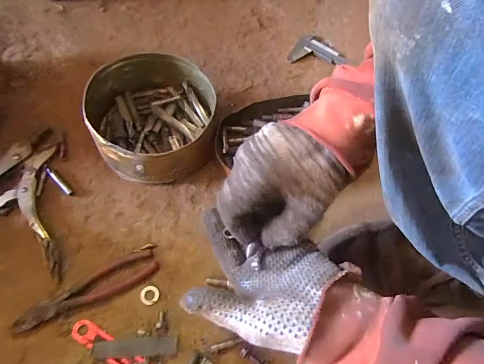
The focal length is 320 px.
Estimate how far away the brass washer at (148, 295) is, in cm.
41.9
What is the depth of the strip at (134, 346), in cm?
38.1
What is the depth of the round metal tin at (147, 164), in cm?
50.4
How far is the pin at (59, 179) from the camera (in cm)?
47.2
